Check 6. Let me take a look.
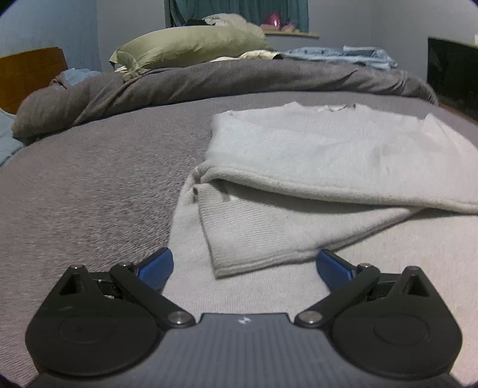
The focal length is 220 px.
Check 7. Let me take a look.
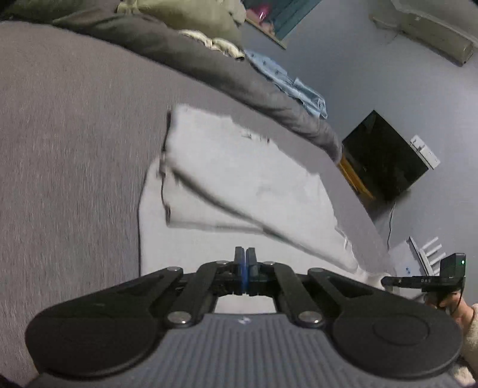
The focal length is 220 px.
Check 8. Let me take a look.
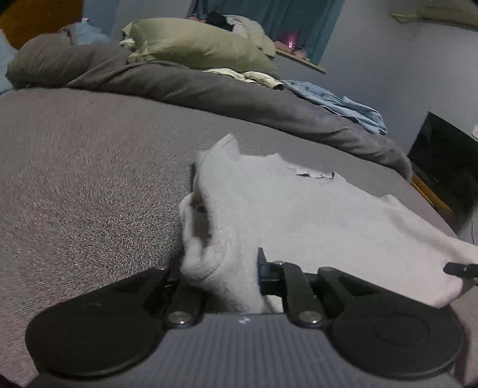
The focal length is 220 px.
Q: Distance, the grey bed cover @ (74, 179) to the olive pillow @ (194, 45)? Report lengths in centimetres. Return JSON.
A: {"value_cm": 73.4}
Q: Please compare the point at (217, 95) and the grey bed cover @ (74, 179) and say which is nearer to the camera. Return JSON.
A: {"value": "grey bed cover @ (74, 179)"}
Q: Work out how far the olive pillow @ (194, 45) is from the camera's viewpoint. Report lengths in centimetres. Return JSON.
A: {"value_cm": 70.0}
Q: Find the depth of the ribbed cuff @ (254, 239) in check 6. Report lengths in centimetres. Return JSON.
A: {"value_cm": 13.1}
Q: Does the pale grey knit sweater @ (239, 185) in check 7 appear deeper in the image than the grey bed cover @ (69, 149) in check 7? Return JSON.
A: {"value": true}
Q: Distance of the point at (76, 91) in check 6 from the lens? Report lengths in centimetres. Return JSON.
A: {"value_cm": 57.3}
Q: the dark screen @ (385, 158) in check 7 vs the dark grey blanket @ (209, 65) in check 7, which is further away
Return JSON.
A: {"value": "dark screen"}
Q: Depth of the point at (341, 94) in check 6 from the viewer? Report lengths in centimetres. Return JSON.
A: {"value_cm": 59.7}
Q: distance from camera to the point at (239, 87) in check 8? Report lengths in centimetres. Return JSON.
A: {"value_cm": 68.3}
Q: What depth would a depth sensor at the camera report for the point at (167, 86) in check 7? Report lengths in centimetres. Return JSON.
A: {"value_cm": 58.4}
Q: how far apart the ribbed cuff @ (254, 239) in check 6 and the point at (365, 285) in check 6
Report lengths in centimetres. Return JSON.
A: {"value_cm": 7.1}
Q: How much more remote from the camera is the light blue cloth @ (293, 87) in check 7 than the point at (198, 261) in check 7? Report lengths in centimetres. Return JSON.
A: {"value_cm": 90.9}
